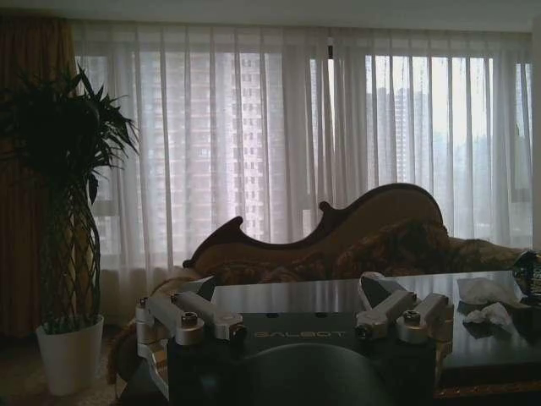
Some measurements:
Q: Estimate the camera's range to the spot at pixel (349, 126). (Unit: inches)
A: Maybe 107.0 inches.
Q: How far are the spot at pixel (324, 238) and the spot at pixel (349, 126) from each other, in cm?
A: I'd say 110.3 centimetres.
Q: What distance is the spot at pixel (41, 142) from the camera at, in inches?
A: It's 65.8 inches away.
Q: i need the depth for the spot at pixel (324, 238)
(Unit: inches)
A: Maybe 82.4 inches.
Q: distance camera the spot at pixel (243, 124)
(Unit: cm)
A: Depth: 259.7 centimetres.
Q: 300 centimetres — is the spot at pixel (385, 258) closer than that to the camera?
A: yes
